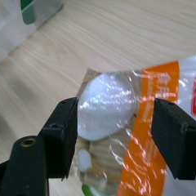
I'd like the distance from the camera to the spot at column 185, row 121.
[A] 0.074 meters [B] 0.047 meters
A
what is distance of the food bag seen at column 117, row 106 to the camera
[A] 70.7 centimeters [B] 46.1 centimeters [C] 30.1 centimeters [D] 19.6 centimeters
D
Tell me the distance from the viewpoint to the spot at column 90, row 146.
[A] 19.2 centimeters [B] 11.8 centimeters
A
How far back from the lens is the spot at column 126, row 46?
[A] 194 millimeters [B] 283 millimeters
B
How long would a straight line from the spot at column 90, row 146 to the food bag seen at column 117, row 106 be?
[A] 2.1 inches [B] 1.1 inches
A
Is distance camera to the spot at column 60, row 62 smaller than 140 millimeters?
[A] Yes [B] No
B
